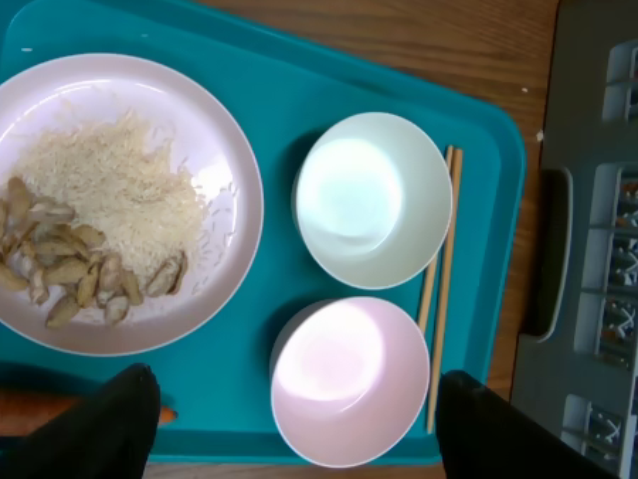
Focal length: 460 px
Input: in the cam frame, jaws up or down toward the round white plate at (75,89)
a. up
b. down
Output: a
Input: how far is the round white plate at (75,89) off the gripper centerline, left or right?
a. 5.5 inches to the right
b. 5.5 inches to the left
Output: b
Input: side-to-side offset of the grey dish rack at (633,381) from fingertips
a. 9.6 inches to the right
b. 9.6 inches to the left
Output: a
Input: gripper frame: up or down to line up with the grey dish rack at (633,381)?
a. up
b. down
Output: b
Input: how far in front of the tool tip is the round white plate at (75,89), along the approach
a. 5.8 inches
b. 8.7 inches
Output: b
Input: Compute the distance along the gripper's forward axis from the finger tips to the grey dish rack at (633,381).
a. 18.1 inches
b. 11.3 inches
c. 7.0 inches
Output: c
